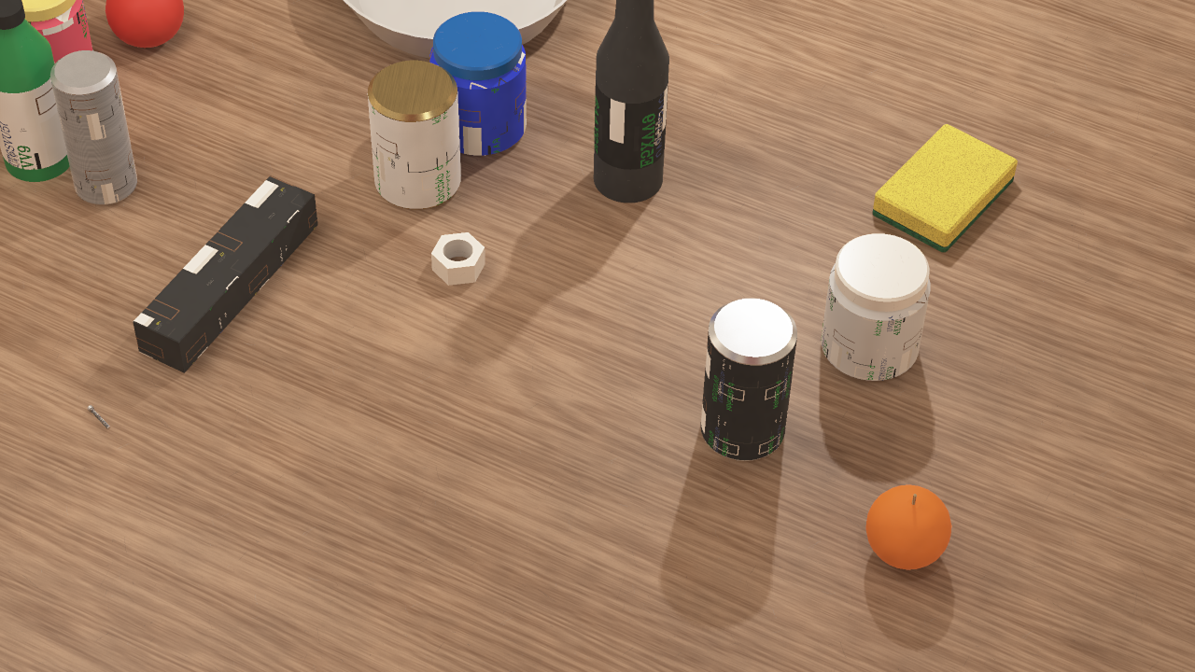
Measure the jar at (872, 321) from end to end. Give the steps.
True size ≈ 11.6 cm
Edges: (862, 379), (888, 235)
Size in pixels = √((888 - 862)² + (379 - 235)²) = 146 px
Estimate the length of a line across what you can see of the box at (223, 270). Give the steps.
True size ≈ 5.5 cm
Edges: (201, 250), (252, 296)
Size in pixels = √((252 - 201)² + (296 - 250)²) = 69 px
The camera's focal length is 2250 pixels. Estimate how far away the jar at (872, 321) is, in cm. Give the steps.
Distance = focal length × true size / size in pixels = 2250 × 11.6 / 146 = 178.8 cm
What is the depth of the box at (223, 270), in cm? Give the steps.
Distance = focal length × true size / size in pixels = 2250 × 5.5 / 69 = 179.3 cm
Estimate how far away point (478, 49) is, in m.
1.896
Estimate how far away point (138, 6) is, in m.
1.997
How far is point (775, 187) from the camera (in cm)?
194.0
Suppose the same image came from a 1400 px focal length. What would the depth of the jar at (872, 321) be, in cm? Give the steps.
Distance = focal length × true size / size in pixels = 1400 × 11.6 / 146 = 111.2 cm
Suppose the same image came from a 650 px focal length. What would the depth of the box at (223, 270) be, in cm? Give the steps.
Distance = focal length × true size / size in pixels = 650 × 5.5 / 69 = 51.8 cm
